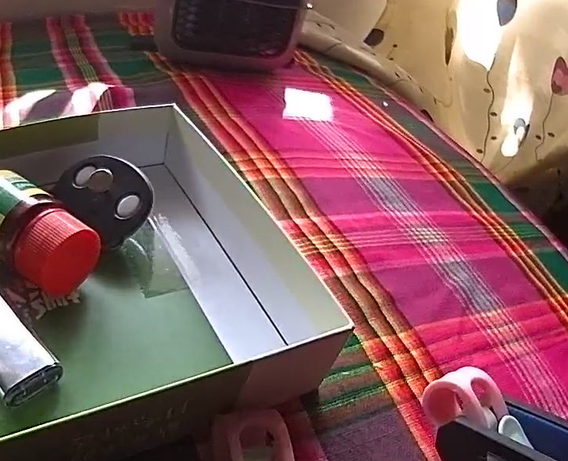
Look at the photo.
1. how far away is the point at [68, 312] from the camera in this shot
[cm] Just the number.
16.0
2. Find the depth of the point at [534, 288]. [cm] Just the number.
26.2
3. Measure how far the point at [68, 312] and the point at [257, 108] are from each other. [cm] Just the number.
22.0
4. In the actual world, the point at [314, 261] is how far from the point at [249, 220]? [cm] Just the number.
4.5
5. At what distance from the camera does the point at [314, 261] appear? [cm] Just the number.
21.7
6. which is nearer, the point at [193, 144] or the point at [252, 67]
point at [193, 144]
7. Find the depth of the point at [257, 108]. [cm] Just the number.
33.9
